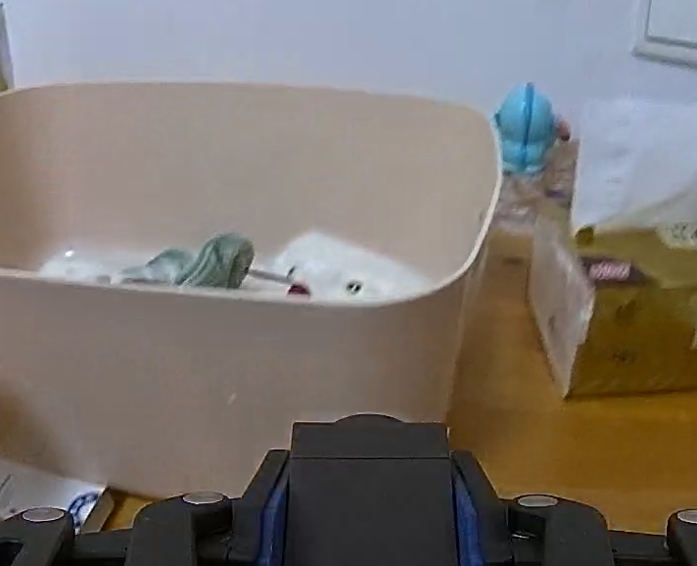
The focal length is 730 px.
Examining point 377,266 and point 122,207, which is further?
point 122,207

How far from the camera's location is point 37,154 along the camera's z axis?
0.42m

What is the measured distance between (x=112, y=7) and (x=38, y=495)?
0.52 meters

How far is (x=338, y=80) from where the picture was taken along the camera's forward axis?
655 millimetres

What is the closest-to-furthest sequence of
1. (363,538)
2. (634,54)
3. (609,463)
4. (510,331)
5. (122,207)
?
1. (363,538)
2. (609,463)
3. (510,331)
4. (122,207)
5. (634,54)

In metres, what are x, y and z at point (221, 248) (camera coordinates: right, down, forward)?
(-0.065, -0.018, 0.370)

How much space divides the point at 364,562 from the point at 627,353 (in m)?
0.26

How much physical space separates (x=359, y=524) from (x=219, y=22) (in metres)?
0.61

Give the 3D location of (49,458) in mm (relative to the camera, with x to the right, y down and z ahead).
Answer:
(-125, 72, 280)

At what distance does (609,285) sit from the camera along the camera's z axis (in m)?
0.31

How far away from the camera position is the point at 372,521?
0.12 metres

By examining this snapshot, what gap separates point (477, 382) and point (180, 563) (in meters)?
0.29

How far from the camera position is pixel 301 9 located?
0.62 m

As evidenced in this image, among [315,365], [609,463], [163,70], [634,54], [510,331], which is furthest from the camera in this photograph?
[163,70]

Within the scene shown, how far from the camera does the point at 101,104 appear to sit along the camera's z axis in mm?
408

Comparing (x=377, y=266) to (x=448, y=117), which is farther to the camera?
(x=448, y=117)

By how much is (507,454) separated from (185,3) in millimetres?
513

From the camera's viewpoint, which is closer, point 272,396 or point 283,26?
point 272,396

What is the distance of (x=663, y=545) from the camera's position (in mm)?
87

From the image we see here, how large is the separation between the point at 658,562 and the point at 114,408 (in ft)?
0.68

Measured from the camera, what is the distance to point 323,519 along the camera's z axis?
0.381ft

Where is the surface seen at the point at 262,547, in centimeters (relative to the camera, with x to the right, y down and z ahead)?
(-1.2, 3.8, 9.9)

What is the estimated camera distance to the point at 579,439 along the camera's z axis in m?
0.32
